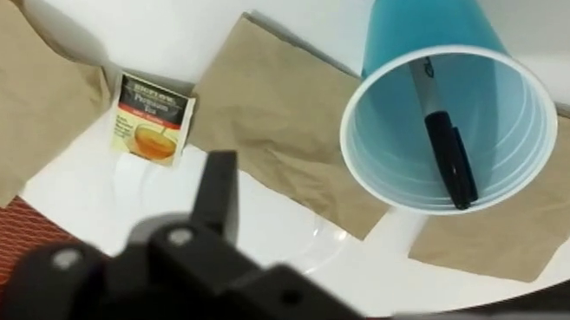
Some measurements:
How far is the surface at (261,292) away from the surface at (370,22), in metres? -> 0.293 m
Given the surface at (322,255) and the surface at (198,96), return the one farther from the camera. -> the surface at (322,255)
In terms of distance from the camera, does the surface at (484,52) exceed the surface at (560,101)? Reply YES or NO. -> NO
